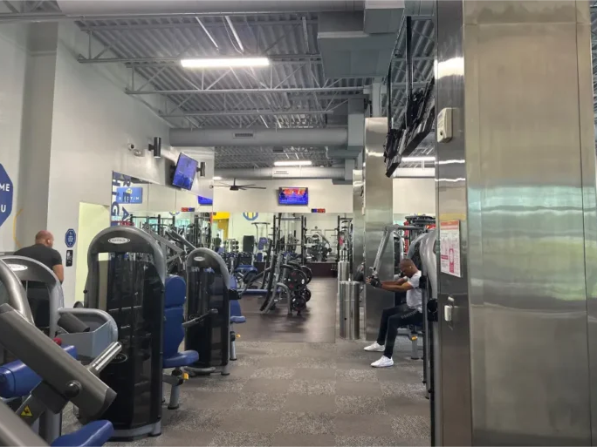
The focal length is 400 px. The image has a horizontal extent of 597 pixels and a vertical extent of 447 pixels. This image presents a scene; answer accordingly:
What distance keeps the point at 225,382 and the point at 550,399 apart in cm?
350

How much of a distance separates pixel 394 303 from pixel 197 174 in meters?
8.53

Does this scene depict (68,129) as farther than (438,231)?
Yes

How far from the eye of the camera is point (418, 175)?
48.2 feet

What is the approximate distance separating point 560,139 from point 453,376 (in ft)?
3.39

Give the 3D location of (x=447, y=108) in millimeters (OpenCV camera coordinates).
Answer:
(630, -487, 1688)

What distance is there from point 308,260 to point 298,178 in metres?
3.70

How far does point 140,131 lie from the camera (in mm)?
9405

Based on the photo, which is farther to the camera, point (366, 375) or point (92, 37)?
point (92, 37)

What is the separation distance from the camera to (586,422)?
1438 millimetres

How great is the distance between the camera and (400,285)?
16.4ft

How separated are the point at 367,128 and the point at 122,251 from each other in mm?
4746

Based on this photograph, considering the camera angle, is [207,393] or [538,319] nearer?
[538,319]

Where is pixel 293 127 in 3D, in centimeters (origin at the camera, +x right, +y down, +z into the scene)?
(-13, -273, 1147)

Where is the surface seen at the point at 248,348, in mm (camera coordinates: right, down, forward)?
(-708, 1783, 5742)

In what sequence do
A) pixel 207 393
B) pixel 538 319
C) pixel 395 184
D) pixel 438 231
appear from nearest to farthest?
pixel 538 319
pixel 438 231
pixel 207 393
pixel 395 184

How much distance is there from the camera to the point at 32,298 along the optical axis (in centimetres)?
295

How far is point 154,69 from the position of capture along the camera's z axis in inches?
351

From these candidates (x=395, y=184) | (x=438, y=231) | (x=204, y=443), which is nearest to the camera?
(x=438, y=231)

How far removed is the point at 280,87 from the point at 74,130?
4.29 metres

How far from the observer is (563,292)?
1.46m

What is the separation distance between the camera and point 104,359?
1394mm

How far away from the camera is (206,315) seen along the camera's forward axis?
176 inches
